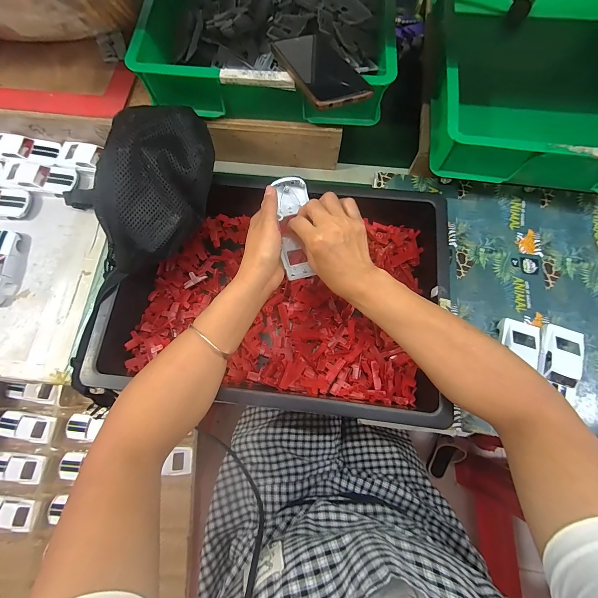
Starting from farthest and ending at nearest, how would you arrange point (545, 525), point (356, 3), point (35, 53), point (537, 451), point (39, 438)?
point (39, 438) → point (35, 53) → point (356, 3) → point (537, 451) → point (545, 525)

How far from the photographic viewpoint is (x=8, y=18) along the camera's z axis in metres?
0.46

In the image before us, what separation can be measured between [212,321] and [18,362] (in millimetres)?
364

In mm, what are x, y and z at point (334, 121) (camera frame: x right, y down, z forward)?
(54, -272, 454)

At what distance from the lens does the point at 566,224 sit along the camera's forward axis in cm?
51.8

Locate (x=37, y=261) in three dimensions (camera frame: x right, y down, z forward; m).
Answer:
(-0.440, -0.064, 0.495)

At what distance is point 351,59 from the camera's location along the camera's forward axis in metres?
0.43

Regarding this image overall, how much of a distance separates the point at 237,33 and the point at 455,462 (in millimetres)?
1318

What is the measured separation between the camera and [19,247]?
19.47 inches

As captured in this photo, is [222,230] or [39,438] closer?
[222,230]

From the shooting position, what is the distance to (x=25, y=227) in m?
0.51

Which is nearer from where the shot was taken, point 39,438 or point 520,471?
point 520,471

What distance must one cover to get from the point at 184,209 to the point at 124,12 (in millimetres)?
399

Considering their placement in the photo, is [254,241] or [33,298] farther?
[33,298]

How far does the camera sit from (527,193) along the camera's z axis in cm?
51.9

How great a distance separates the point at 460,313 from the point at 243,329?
0.34 metres

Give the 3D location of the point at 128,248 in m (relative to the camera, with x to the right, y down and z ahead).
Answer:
(-0.212, -0.063, 0.368)

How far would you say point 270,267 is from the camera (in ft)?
1.14

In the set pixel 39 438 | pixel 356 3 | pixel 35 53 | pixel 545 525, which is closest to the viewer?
pixel 545 525

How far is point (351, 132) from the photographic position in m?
0.87

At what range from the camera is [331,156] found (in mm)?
514

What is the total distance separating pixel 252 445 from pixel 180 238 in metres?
0.34

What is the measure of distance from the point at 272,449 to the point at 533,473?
1.093 ft
